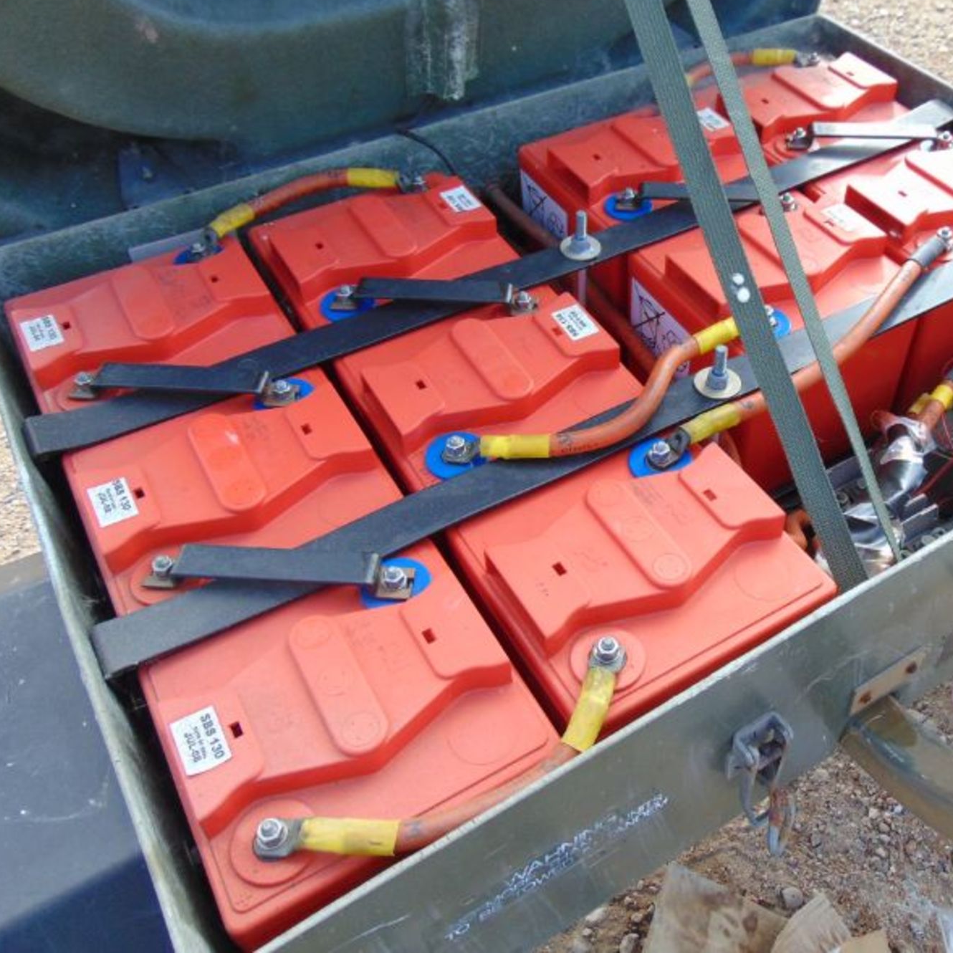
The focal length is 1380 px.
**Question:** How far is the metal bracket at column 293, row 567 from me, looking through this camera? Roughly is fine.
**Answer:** about 834mm

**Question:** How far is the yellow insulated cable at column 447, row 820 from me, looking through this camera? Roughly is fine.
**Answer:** about 737mm

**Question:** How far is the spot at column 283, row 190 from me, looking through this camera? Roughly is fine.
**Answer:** about 1112mm

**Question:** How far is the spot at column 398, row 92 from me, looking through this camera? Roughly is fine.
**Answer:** about 1185mm

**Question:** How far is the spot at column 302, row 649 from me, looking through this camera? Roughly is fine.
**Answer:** about 808mm

